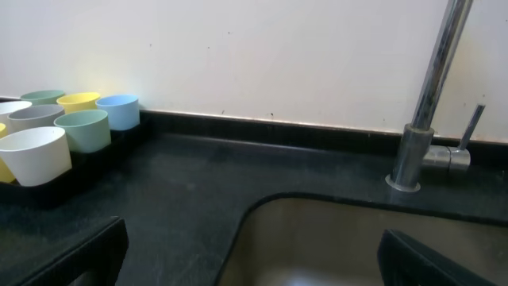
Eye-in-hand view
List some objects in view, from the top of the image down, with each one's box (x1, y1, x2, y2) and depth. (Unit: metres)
- metal faucet: [386, 0, 485, 191], 0.354 m
- green cup: [21, 90, 65, 106], 0.552 m
- yellow cup: [56, 92, 100, 114], 0.535 m
- blue cup: [96, 95, 140, 130], 0.480 m
- gray cup: [8, 104, 64, 133], 0.463 m
- green cup: [54, 110, 111, 153], 0.398 m
- black tray: [0, 117, 151, 209], 0.389 m
- white cup: [0, 126, 71, 186], 0.331 m
- sink basin: [217, 198, 508, 286], 0.371 m

